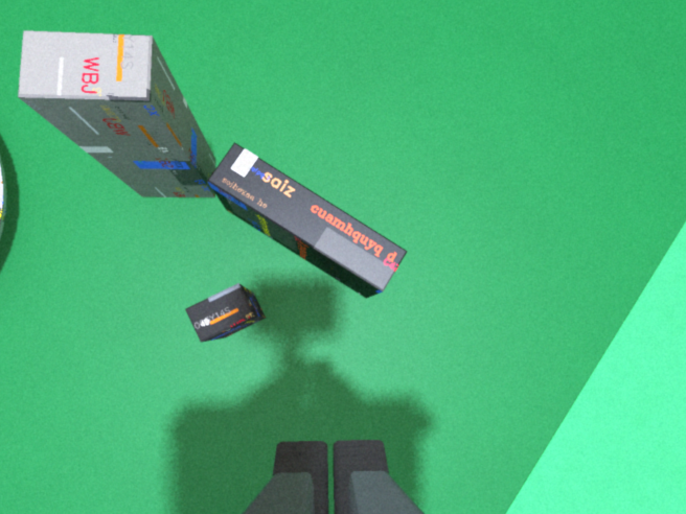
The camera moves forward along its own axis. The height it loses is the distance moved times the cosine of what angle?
around 11°
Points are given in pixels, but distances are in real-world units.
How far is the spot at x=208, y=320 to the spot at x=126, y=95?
around 0.091 meters
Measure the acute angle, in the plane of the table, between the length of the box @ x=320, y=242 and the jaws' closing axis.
around 33°
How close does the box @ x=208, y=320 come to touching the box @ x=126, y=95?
around 0.063 meters
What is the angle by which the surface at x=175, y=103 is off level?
around 90°
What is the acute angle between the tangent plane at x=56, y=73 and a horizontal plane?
around 0°
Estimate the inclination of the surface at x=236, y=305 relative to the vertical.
around 90°
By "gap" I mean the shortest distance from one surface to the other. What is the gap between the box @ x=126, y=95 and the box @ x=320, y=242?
around 0.010 meters
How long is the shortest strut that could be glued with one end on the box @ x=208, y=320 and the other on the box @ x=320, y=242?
around 0.033 meters
